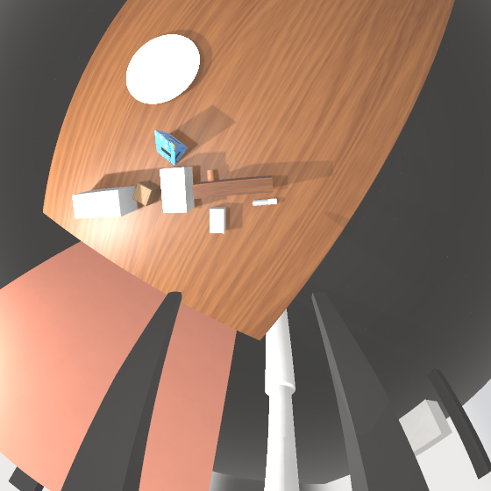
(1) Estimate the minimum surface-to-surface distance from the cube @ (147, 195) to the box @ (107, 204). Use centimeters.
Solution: 0.9 centimeters
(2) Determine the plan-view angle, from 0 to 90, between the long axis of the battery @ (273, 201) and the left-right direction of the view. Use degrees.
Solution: 7°
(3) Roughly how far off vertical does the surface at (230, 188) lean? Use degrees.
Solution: 90°
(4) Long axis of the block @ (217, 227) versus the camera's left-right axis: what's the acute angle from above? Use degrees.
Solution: 88°
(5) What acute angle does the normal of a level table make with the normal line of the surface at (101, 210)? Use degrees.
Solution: 0°
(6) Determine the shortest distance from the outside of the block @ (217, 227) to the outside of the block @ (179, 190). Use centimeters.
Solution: 3.5 centimeters
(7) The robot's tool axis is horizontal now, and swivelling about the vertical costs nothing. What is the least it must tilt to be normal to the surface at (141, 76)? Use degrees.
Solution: 89°
